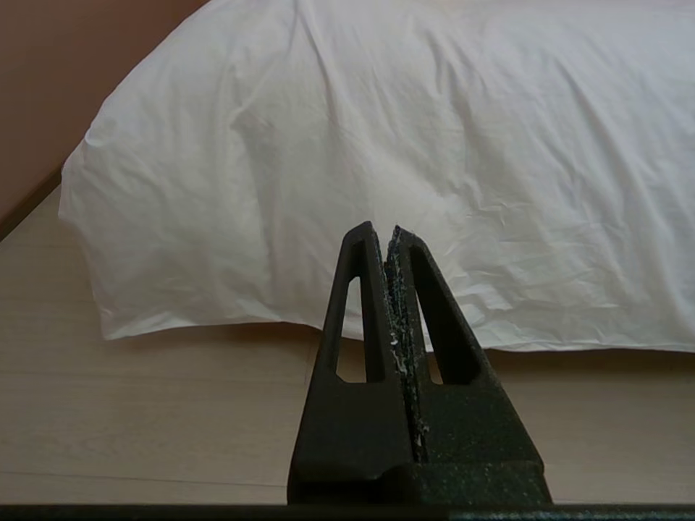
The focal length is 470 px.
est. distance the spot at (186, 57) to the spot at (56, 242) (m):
0.82
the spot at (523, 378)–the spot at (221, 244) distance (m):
0.60
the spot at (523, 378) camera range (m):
0.87
